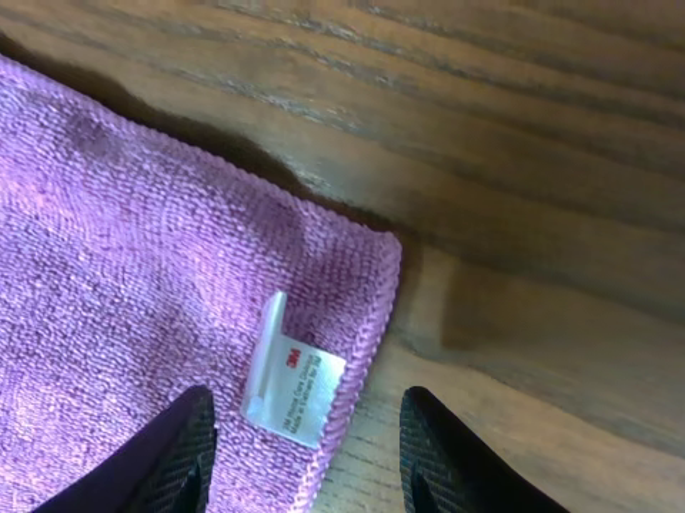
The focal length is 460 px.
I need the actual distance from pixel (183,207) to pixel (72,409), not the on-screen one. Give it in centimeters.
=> 7.3 centimeters
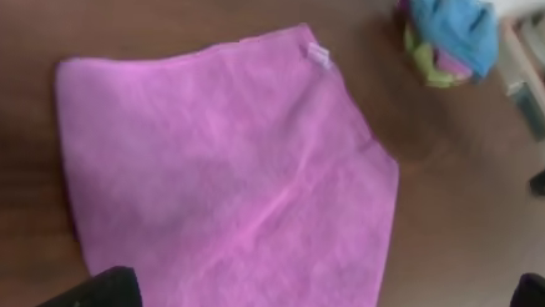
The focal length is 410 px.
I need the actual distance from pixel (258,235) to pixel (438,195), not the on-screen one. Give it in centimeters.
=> 28.0 centimeters
